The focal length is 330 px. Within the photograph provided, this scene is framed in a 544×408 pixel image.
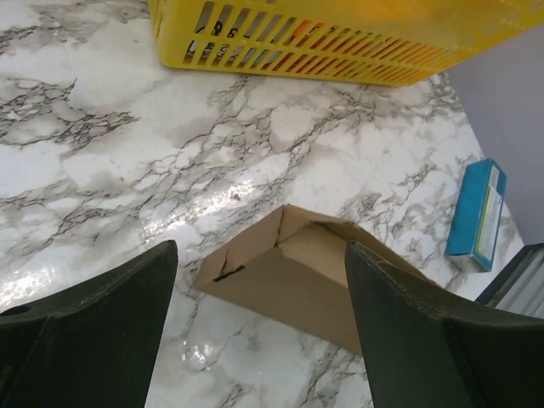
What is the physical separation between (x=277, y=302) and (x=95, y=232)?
0.523 ft

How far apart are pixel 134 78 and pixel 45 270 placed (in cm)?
18.5

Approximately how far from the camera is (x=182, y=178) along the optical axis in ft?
1.03

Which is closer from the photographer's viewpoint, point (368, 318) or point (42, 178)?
point (368, 318)

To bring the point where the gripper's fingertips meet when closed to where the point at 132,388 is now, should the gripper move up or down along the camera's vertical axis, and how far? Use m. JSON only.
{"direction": "down", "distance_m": 0.038}

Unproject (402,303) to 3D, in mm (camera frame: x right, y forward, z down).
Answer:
(33, 85, 24)

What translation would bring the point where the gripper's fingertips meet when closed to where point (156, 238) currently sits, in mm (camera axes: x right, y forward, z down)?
(-96, 141, 8)

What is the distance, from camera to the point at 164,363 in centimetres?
27.2

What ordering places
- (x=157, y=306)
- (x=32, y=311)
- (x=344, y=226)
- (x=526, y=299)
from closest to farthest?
(x=32, y=311) < (x=157, y=306) < (x=344, y=226) < (x=526, y=299)

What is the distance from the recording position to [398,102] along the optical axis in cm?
50.5

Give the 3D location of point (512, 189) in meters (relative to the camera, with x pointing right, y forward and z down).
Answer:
(0.450, 0.623, -0.036)

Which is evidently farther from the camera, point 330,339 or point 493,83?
point 493,83

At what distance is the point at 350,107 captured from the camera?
17.71 inches

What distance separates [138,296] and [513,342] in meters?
0.10

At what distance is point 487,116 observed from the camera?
0.61 metres

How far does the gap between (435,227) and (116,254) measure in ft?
1.39

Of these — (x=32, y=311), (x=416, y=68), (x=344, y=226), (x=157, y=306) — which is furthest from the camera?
(x=416, y=68)

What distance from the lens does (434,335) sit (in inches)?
2.68

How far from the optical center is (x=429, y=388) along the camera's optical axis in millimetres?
71

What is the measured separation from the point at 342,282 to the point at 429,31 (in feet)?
0.94

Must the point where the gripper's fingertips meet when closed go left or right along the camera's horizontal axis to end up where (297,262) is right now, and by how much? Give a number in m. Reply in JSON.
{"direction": "right", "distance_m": 0.021}

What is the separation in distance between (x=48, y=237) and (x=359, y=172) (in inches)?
13.48

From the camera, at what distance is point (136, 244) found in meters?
0.28

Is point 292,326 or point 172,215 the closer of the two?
point 172,215

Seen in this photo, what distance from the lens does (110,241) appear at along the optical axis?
0.893 ft

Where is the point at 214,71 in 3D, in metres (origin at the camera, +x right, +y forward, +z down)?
(-0.064, 0.357, -0.147)

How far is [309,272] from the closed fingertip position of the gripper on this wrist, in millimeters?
76
